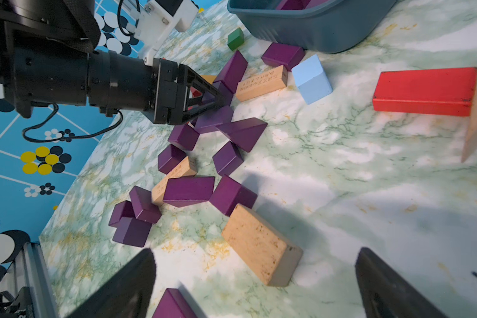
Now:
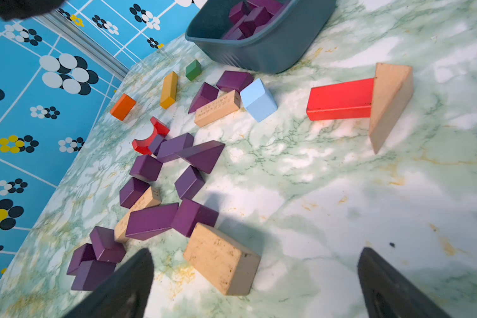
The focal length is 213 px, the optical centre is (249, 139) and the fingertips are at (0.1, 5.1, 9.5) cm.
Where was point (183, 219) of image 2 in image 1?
[223, 196]
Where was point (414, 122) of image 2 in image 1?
out of view
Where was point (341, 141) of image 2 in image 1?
[413, 139]
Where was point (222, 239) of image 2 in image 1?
[264, 226]
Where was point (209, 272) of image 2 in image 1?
[249, 257]
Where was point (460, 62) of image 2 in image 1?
out of view
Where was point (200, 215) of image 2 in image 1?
[240, 196]
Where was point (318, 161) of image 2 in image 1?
[380, 159]
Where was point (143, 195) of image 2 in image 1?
[180, 163]
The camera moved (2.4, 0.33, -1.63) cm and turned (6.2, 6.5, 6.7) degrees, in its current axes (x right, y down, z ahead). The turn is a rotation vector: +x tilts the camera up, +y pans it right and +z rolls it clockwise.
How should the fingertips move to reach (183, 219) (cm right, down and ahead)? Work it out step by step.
Match in image 1: (223, 196)
Lens distortion: small
With the camera's turn undone = (223, 196) rotated by (-6.2, -6.5, -6.7) degrees = (205, 227)
Parallax in x = 205 − 183 = 22 px
Pixels from centre = 205 − 249 = -44 px
Depth = (focal length × move right − pixels from centre × move ahead) ÷ parallax = (213 × 2.4 − (-44) × (-1.63)) ÷ 22 = (511.2 − 71.72) ÷ 22 = 439.48 ÷ 22 = 20.0 cm
Right of the camera ≈ -6.2 cm
Down from the camera ≈ 7.1 cm
Offset = (right, down, depth) − fingertips = (-6.2, 7.1, 20.0) − (0.1, 5.1, 9.5) = (-6.3, 2.0, 10.5) cm
Between the fingers? no
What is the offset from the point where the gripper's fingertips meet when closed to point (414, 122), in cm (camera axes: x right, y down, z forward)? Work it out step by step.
Match in image 1: out of view, so can't triangulate
Depth ≈ 16.4 cm
Right of the camera = (x − centre x) × depth ÷ focal length = (414 − 249) × 16.4 ÷ 213 = 12.7 cm
Down from the camera = (y − centre y) × depth ÷ focal length = (122 − 139) × 16.4 ÷ 213 = -1.3 cm
Offset = (right, down, depth) − fingertips = (12.7, -1.3, 16.4) − (0.1, 5.1, 9.5) = (12.6, -6.4, 6.9) cm
Between the fingers? no
